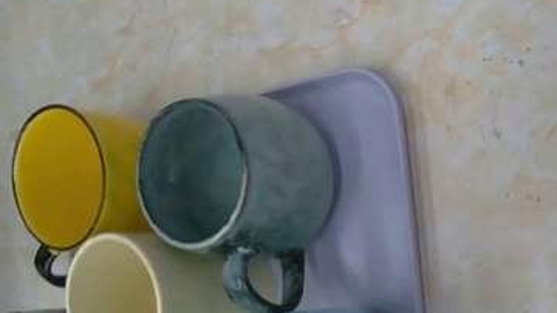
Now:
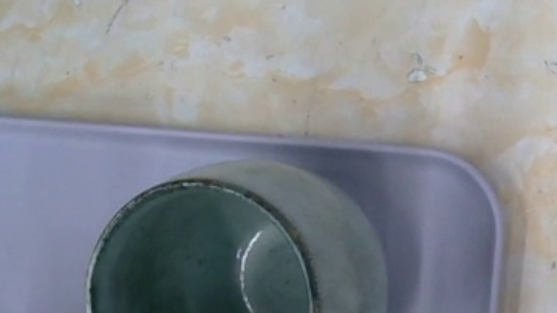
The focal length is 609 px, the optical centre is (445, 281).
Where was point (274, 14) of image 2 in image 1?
[255, 10]
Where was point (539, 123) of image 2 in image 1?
[421, 29]
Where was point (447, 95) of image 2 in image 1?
[362, 29]
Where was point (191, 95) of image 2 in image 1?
[217, 77]
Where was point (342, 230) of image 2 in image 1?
[273, 115]
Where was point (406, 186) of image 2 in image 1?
[345, 98]
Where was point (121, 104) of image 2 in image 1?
[181, 95]
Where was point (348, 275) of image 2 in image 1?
[275, 139]
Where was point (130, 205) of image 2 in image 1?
[151, 121]
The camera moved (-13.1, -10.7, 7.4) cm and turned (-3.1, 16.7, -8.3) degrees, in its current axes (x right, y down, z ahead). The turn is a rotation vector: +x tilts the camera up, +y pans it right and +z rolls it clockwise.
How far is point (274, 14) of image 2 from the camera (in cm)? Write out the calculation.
In image 1: (255, 10)
Lens distortion: small
Corrected for the turn = (255, 10) rotated by (3.1, -16.7, 8.3) degrees = (79, -116)
Disparity in x = 79 - 274 = -195 px
Pixels from centre = 79 - 445 = -366 px
Depth = (focal length · move right - pixels from centre · move ahead) / disparity = (609 · (-13.1) - (-366) · 7.4) / (-195) = (-7977.9 - (-2708.4)) / (-195) = -5269.5 / (-195) = 27.0 cm
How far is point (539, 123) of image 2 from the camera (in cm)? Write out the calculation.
In image 1: (421, 29)
Lens distortion: small
Corrected for the turn = (421, 29) rotated by (3.1, -16.7, 8.3) degrees = (277, -38)
Disparity in x = 277 - 539 = -262 px
Pixels from centre = 277 - 445 = -168 px
Depth = (focal length · move right - pixels from centre · move ahead) / disparity = (609 · (-13.1) - (-168) · 7.4) / (-262) = (-7977.9 - (-1243.2)) / (-262) = -6734.7 / (-262) = 25.7 cm
